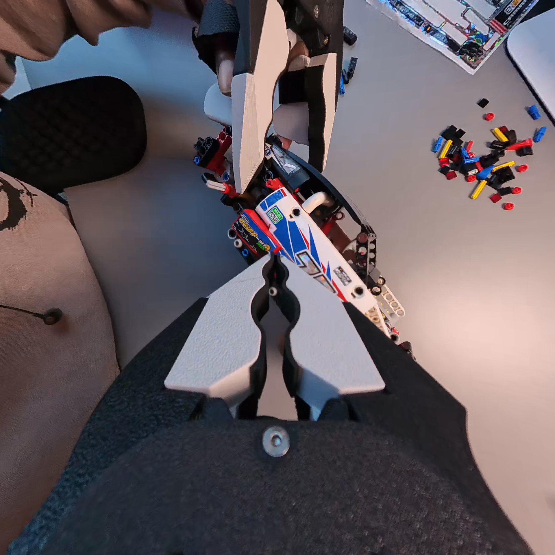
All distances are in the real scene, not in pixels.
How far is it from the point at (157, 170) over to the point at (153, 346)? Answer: Around 282 millimeters, point to point.
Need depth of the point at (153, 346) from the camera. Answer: The point at (153, 346) sits about 75 millimeters away.
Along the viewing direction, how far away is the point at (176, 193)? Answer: It's 281 millimeters away.
